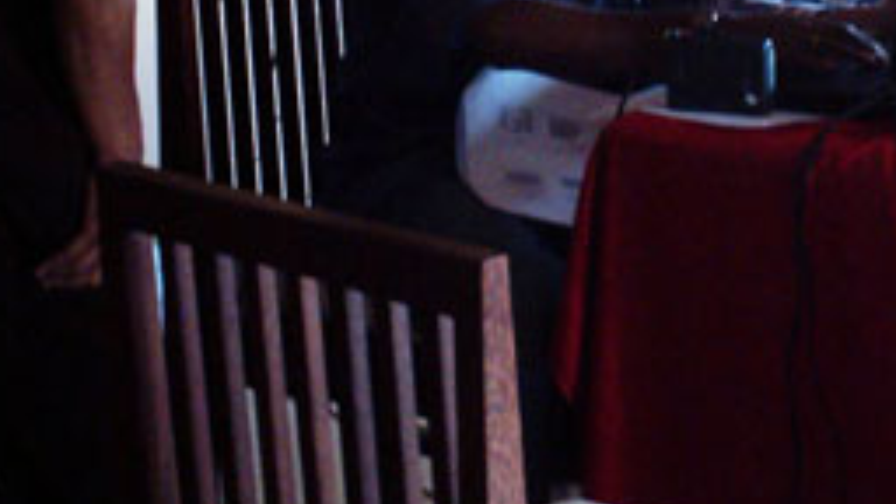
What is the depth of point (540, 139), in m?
2.69
